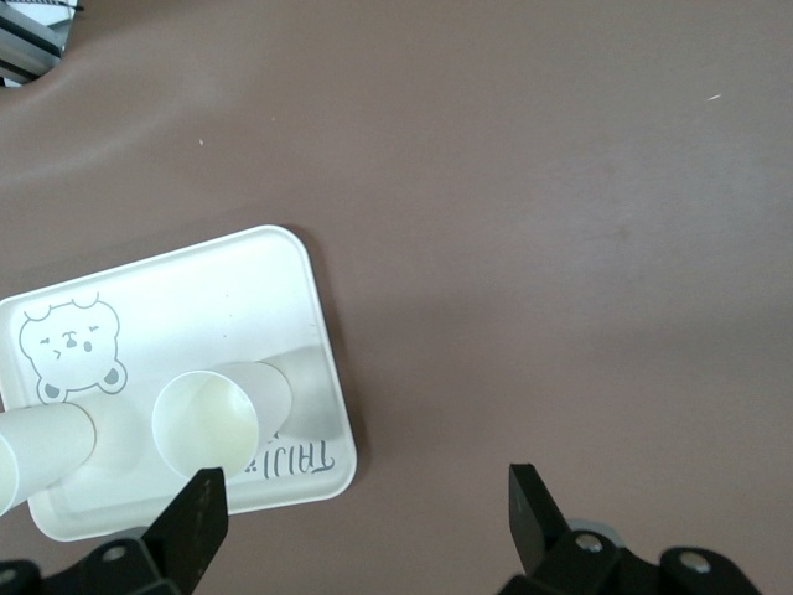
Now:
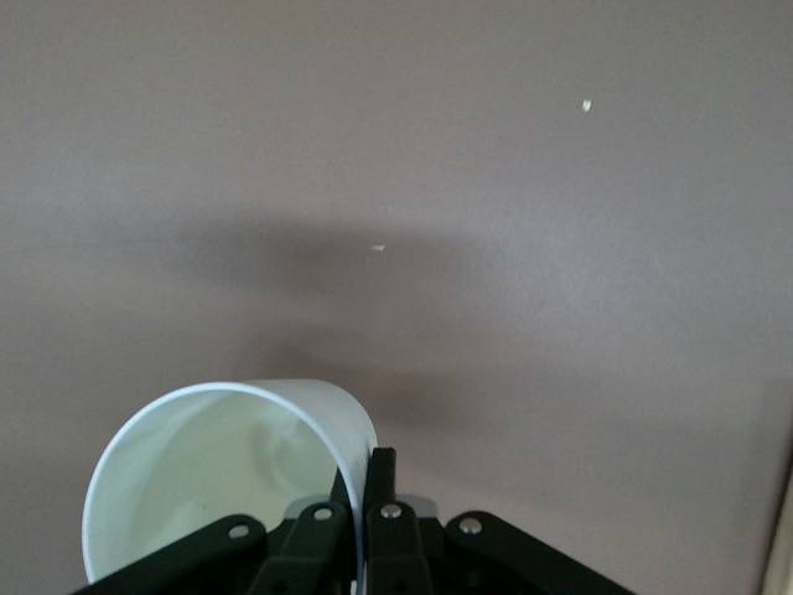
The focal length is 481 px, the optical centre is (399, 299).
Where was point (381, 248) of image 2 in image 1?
[716, 96]
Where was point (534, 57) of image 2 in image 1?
out of view
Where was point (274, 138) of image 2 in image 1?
[603, 53]
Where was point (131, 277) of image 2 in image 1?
[528, 196]
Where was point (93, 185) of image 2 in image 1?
[476, 142]
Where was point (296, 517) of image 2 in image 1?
on the gripper
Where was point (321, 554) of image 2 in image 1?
on the gripper
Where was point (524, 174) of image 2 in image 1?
out of view
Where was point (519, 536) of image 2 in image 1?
on the gripper
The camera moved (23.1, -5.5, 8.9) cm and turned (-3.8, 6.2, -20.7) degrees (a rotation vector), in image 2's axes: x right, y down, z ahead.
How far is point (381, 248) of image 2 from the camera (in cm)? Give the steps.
Match in image 1: (716, 96)
Lens distortion: small
Without the rotation = (716, 96) rotated by (3.8, -6.2, 20.7) degrees = (706, 185)
Parallax in x = 706 − 381 = 325 px
Pixels from centre = 706 − 399 = 307 px
Depth = (focal length × move right − pixels from centre × move ahead) / parallax = (481 × 23.1 − 307 × 8.9) / 325 = (11111.1 − 2732.3) / 325 = 8378.8 / 325 = 25.8 cm
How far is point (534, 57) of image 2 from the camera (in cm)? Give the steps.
Match in image 1: out of view, so can't triangulate
Depth ≈ 23.8 cm
